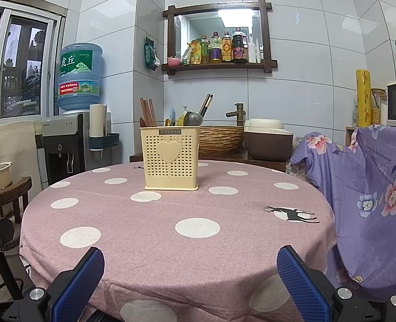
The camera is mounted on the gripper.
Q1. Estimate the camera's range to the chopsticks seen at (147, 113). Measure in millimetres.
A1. 562

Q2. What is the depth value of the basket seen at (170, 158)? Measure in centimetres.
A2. 51.5

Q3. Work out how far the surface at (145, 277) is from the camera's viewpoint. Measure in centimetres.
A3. 21.0

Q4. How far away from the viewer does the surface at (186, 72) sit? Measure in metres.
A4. 1.453

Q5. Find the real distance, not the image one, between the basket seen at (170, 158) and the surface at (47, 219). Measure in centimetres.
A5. 31.0

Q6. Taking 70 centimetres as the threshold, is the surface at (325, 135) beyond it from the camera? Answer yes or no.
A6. yes

